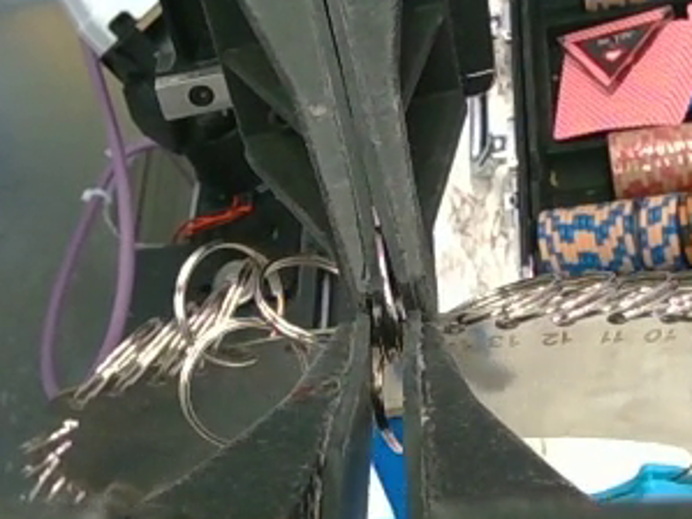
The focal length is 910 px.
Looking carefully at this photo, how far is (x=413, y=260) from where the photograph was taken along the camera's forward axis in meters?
0.15

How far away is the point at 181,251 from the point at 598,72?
27.2 centimetres

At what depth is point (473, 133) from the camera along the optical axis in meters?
0.55

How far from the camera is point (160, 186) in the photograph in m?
0.60

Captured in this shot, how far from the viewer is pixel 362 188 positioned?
0.15 metres

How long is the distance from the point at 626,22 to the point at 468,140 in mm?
117

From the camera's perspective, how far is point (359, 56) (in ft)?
0.50

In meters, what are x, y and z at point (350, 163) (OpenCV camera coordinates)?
(0.001, -0.016, 0.151)

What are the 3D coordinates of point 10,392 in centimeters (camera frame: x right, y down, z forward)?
(-19.6, 7.8, 55.6)

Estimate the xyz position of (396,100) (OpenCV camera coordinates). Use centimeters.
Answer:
(0.9, -2.7, 15.2)

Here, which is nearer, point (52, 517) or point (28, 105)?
point (52, 517)

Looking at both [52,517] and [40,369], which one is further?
[40,369]

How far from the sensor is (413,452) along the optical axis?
95 millimetres

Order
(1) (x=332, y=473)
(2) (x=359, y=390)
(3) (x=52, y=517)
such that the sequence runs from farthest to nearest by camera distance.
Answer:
(2) (x=359, y=390), (1) (x=332, y=473), (3) (x=52, y=517)

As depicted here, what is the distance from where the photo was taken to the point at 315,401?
0.358 ft

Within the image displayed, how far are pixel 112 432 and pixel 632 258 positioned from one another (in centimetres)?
31.1

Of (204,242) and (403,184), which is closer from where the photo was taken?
(403,184)

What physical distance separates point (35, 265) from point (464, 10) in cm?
46.9

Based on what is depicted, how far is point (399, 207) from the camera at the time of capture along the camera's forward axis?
0.15 meters

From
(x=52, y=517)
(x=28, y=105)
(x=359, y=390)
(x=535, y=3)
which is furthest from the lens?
(x=28, y=105)

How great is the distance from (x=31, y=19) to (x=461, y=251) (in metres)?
0.45

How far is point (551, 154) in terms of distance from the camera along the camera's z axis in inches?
19.39

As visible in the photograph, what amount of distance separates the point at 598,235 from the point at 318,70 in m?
0.31
